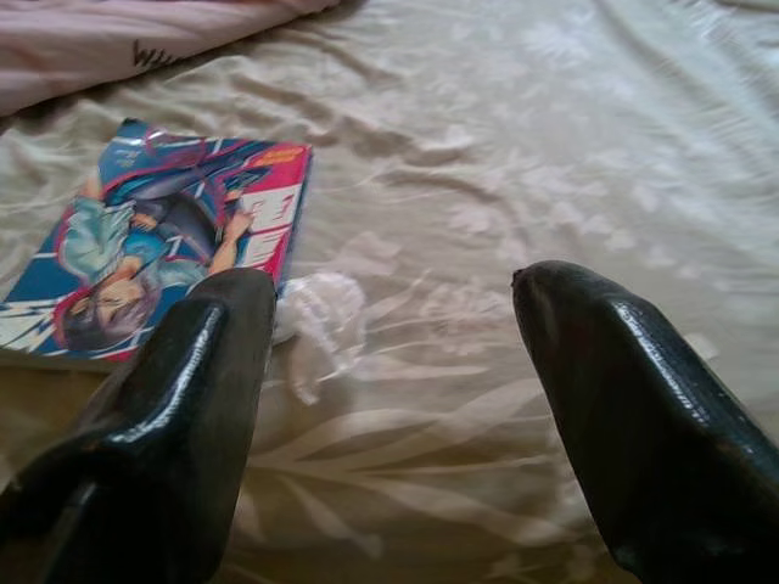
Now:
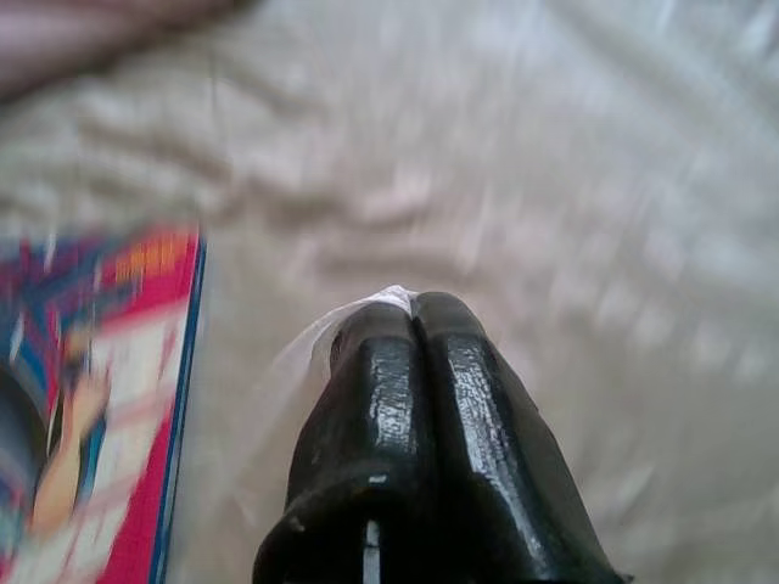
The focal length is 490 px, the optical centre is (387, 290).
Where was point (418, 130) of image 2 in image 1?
[470, 101]
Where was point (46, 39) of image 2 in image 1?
[218, 21]
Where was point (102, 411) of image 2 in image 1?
[248, 229]
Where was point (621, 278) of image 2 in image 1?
[607, 210]
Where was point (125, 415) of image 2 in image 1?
[261, 233]
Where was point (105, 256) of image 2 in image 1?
[250, 153]
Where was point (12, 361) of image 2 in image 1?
[196, 198]
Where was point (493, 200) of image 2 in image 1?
[519, 151]
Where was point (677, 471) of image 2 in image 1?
hidden
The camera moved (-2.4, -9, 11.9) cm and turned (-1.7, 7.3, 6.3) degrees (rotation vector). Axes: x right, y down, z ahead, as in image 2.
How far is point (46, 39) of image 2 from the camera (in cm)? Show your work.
Match in image 1: (218, 21)
Lens distortion: small
Without the rotation = (218, 21) rotated by (1.7, -7.3, -6.3) degrees = (109, 10)
Disparity in x = 109 - 46 = 63 px
Pixels from centre = 109 - 387 = -278 px
Depth = (focal length * move right - pixels from centre * move ahead) / disparity = (490 * (-2.4) - (-278) * 11.9) / 63 = (-1176 - (-3308.2)) / 63 = 2132.2 / 63 = 33.8 cm
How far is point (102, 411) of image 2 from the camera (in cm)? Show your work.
Match in image 1: (248, 229)
Lens distortion: small
Without the rotation = (248, 229) rotated by (1.7, -7.3, -6.3) degrees = (170, 231)
Disparity in y = 231 - 411 = -180 px
Pixels from centre = 231 - 290 = -59 px
Depth = (focal length * move down - pixels from centre * move ahead) / disparity = (490 * (-9) - (-59) * 11.9) / (-180) = (-4410 - (-702.1)) / (-180) = -3707.9 / (-180) = 20.6 cm
